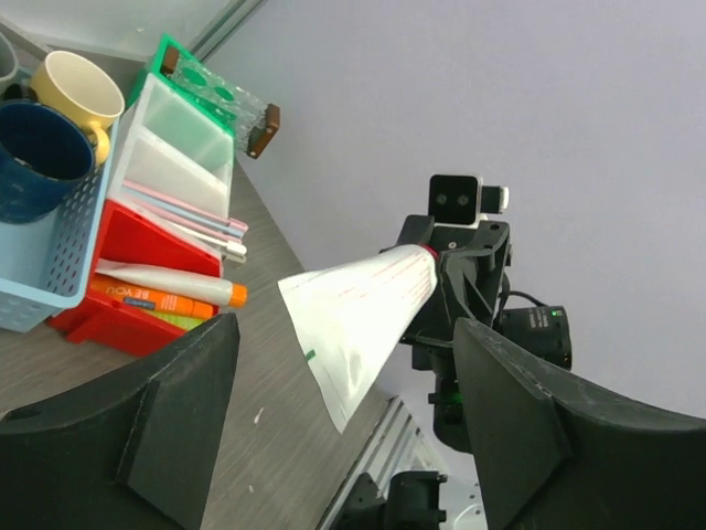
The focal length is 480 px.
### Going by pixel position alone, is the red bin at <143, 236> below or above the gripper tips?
Above.

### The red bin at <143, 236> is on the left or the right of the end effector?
Left.

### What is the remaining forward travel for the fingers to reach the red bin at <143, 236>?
About 0.267 m.

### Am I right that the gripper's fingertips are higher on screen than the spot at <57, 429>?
Yes.

